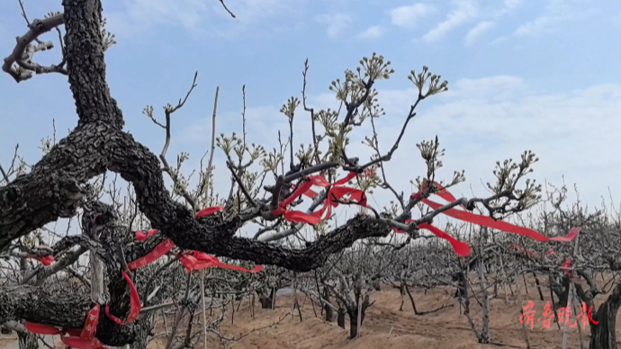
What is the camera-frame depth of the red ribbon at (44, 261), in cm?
301.0
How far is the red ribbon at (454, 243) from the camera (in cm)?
225.2
